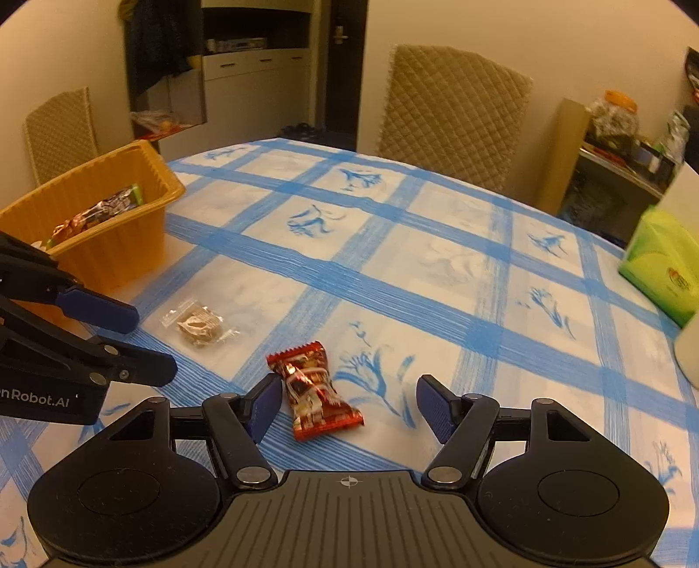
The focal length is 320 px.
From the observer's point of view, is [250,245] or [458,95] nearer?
[250,245]

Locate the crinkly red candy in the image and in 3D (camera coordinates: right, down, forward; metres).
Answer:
(317, 391), at (-0.015, 0.041, 0.147)

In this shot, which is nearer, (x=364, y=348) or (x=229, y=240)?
(x=364, y=348)

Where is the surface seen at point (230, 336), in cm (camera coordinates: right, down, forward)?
(-7.1, 2.0, 18.6)

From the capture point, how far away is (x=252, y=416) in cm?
9.7

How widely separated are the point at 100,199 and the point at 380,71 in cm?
108.5

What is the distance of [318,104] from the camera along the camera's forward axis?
263.3cm

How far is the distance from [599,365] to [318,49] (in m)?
3.088

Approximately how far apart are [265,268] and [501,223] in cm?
24.2

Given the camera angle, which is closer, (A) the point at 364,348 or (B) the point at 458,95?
(A) the point at 364,348

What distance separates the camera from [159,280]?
8.54 inches

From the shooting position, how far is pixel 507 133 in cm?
76.1

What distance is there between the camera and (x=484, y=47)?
0.750m

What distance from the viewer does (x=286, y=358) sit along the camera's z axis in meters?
0.160

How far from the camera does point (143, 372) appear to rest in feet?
0.421

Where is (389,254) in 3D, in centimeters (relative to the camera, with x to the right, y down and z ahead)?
(3.2, -3.7, 25.4)

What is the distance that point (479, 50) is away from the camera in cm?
76.3

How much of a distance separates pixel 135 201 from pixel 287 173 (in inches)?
7.04
